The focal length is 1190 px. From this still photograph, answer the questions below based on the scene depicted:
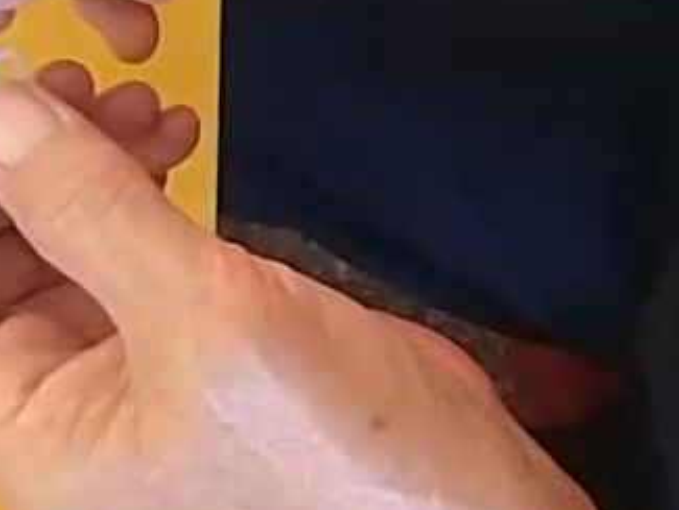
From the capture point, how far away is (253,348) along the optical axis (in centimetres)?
19.6

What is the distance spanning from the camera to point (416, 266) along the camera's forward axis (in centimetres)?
44.0

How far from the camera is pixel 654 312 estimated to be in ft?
1.390

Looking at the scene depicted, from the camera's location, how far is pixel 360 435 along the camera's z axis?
0.666 feet

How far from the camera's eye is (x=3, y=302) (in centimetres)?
23.6

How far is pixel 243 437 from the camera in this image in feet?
0.657

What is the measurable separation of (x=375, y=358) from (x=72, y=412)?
53 mm

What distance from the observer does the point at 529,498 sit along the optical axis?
21.9 cm

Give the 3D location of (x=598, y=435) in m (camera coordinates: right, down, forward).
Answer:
(0.108, 0.075, 0.511)

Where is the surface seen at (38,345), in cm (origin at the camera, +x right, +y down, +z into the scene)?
(-5.5, 1.6, 22.1)

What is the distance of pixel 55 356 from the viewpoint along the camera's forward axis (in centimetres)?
21.9

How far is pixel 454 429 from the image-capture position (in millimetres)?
213

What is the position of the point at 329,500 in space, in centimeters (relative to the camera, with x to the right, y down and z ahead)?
(-0.2, 4.1, 20.6)
